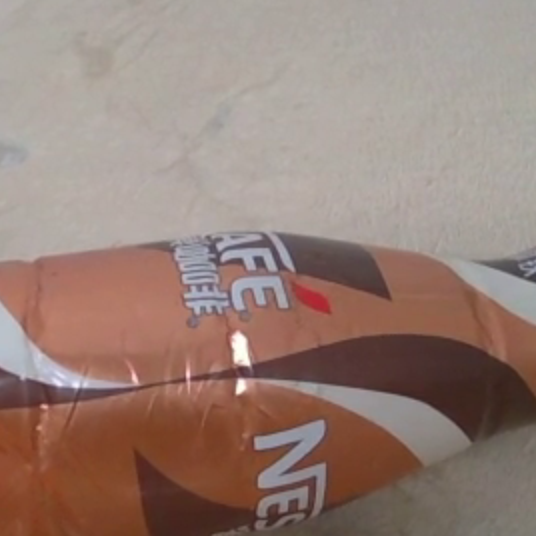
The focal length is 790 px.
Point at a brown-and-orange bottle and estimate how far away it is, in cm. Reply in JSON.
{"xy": [99, 405], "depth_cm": 13.0}
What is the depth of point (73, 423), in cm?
13.0
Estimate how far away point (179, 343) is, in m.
0.131
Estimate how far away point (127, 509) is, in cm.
13.7
